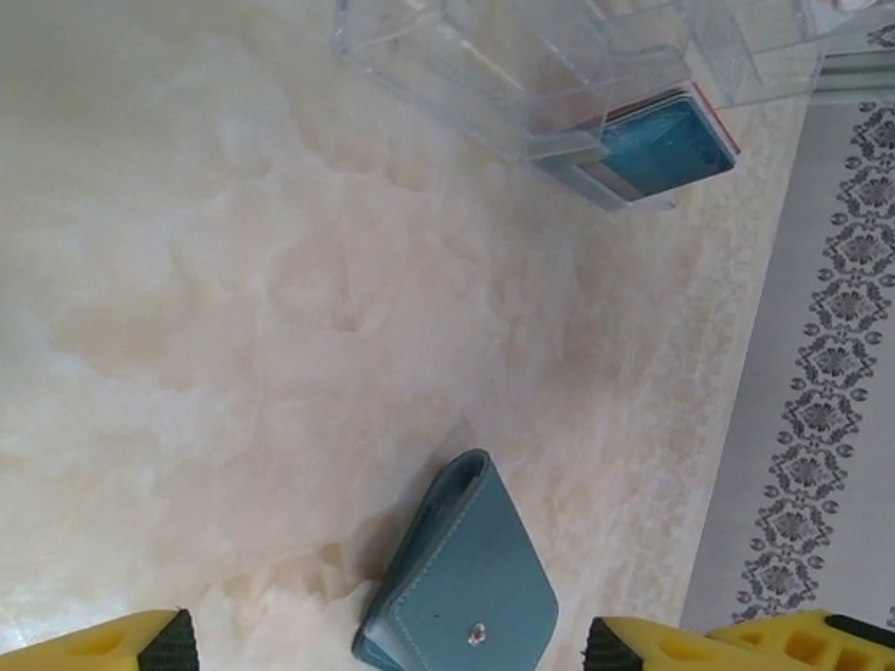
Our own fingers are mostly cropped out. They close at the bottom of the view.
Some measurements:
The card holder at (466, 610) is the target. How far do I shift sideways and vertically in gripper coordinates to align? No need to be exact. 3 cm right; 10 cm down
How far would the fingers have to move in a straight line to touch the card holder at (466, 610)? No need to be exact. 16 cm
